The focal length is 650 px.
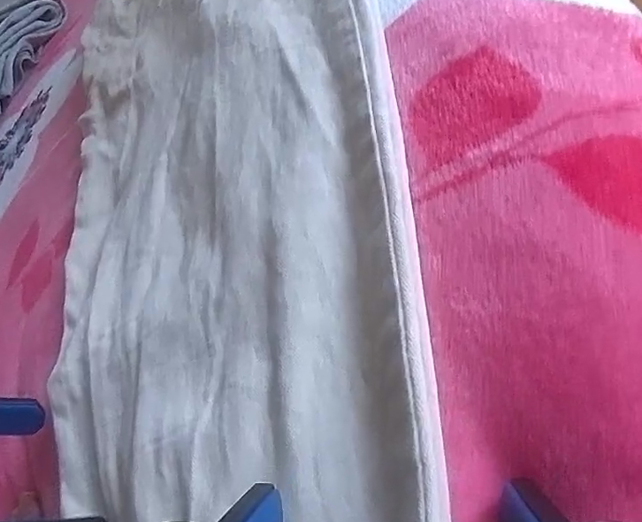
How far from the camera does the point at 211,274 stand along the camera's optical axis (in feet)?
0.814

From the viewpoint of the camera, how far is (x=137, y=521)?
0.684ft

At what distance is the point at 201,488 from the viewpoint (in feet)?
0.642

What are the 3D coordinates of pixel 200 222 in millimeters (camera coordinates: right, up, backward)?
(-50, 17, -274)

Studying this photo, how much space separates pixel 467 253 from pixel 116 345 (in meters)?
0.159

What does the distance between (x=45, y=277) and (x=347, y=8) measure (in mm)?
244

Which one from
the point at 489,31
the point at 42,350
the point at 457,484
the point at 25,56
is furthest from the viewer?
the point at 25,56

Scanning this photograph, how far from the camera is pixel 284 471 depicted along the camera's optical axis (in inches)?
7.13

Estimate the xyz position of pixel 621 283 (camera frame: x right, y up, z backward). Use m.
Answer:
(0.074, -0.004, -0.152)

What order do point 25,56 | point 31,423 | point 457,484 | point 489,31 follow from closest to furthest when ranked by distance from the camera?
point 457,484 → point 489,31 → point 31,423 → point 25,56

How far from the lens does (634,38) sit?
0.718 ft

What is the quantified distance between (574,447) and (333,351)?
0.079m

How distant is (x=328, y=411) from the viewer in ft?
0.602

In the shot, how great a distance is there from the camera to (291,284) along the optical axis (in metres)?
0.216

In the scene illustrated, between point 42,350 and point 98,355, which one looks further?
point 42,350

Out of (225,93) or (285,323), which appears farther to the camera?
(225,93)

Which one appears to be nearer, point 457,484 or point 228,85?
point 457,484

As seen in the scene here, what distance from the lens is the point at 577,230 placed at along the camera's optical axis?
0.166 meters

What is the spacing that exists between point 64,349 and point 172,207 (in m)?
0.087

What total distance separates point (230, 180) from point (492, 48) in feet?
0.381

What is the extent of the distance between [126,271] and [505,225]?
18.1 centimetres

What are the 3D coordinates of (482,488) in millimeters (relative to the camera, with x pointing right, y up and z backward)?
(37, -53, -145)

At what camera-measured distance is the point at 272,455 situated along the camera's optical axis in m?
0.187
